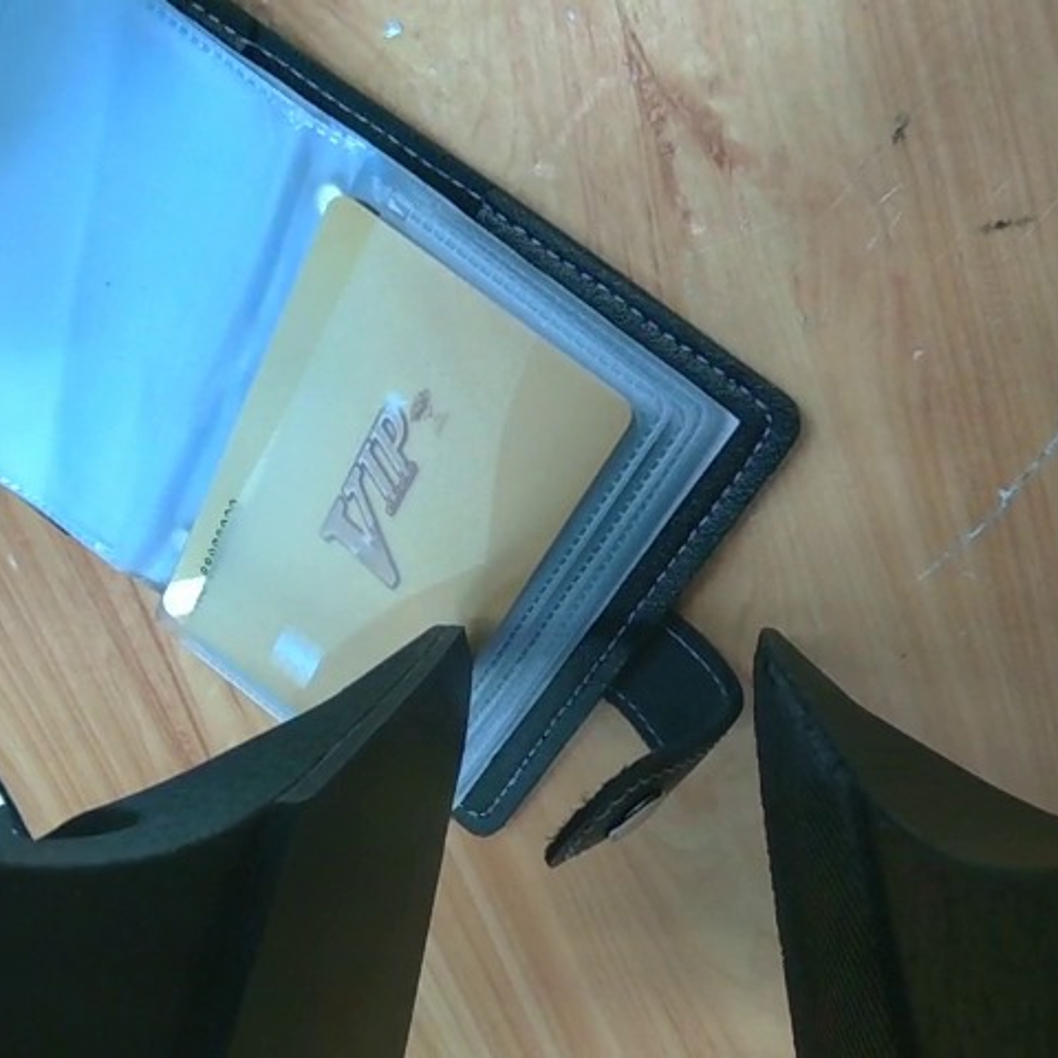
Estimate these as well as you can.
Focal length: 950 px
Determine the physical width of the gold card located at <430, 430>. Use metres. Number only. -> 0.054
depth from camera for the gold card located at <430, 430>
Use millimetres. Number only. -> 142
